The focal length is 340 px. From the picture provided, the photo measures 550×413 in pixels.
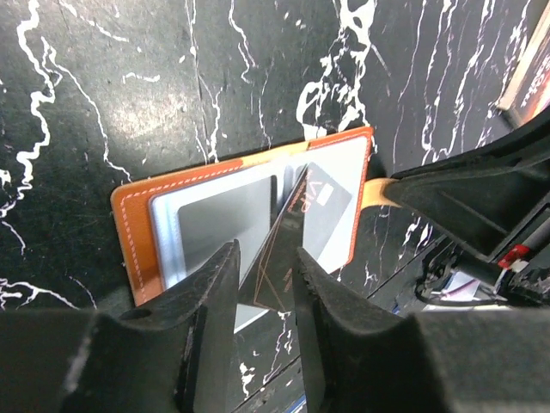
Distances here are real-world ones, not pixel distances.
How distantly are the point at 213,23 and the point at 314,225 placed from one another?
119mm

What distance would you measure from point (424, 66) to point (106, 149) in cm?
21.5

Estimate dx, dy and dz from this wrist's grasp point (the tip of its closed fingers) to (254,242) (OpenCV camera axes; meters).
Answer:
(-0.005, -0.002, 0.022)

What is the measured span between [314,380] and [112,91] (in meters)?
0.105

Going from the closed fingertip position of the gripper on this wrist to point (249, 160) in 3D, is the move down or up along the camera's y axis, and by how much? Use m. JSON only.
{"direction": "up", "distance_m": 0.041}

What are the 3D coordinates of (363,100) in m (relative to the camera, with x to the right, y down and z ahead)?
(0.057, -0.065, 0.201)

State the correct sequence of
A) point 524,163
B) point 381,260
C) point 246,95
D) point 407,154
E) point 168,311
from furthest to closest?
point 381,260
point 407,154
point 524,163
point 246,95
point 168,311

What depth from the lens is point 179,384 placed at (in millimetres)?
60

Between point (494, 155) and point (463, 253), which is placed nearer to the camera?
point (494, 155)

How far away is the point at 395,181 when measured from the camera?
0.805ft

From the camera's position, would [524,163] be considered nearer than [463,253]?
Yes

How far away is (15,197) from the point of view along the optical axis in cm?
10.4

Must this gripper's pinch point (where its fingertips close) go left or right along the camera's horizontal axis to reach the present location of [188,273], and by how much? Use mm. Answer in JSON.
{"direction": "left", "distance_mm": 35}

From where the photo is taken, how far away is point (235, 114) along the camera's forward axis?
5.74 inches

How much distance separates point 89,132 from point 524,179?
22.4 cm

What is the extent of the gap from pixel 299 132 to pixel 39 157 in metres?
0.116

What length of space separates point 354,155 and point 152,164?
0.122 m

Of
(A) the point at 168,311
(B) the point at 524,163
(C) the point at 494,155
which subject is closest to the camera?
(A) the point at 168,311

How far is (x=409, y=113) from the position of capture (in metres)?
0.243

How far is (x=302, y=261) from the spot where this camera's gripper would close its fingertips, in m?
0.035

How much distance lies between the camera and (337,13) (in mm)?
161

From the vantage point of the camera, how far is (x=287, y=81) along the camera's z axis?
158mm

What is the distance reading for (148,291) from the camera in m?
0.146

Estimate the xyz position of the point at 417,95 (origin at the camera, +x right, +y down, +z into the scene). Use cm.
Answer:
(10.7, -8.1, 24.1)

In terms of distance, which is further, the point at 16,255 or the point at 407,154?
the point at 407,154

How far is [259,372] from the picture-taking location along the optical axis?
0.811 feet

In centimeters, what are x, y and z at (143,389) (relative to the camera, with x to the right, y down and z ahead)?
(-1.7, 2.5, 4.6)
